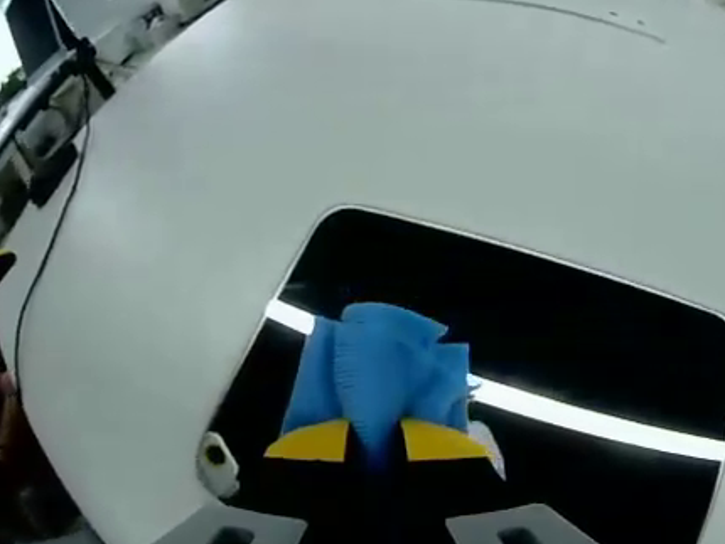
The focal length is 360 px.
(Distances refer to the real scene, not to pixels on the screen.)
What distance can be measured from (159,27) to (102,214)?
4.59 m

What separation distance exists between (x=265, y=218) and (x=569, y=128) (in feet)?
0.64

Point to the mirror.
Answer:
(592, 342)

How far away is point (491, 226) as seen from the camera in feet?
0.54

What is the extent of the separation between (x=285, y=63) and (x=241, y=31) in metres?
0.18

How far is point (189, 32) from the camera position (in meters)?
0.47

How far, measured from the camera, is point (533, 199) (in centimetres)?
16.4

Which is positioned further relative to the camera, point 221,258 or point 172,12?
point 172,12

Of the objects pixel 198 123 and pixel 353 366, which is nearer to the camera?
pixel 353 366

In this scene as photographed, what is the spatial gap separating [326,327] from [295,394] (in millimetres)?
31

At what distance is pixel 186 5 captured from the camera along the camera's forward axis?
2.96 meters

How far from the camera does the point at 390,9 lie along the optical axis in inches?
12.26

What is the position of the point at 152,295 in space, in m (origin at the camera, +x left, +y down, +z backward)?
(0.130, 0.015, -0.193)

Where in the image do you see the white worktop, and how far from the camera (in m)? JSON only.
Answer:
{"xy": [472, 105], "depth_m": 0.206}

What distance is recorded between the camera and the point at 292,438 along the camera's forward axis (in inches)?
3.62

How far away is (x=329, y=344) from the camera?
0.433 ft

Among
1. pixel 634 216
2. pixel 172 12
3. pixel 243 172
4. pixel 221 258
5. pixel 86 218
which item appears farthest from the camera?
pixel 172 12

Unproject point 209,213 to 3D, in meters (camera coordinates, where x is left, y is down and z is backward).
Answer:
(0.099, -0.038, -0.213)

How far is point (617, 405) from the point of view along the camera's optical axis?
10.8 cm
